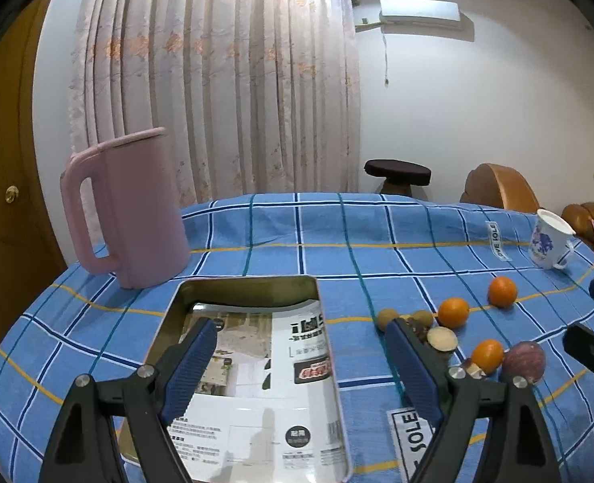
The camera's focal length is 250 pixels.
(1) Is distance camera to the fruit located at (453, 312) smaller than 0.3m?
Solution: Yes
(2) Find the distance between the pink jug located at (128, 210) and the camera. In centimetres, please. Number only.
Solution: 26.4
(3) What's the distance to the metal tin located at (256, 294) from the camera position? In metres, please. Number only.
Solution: 0.260
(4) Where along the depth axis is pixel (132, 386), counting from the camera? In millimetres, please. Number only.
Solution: 57
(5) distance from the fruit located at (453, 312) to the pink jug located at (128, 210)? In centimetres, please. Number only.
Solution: 40.5
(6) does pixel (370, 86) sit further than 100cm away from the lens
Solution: Yes
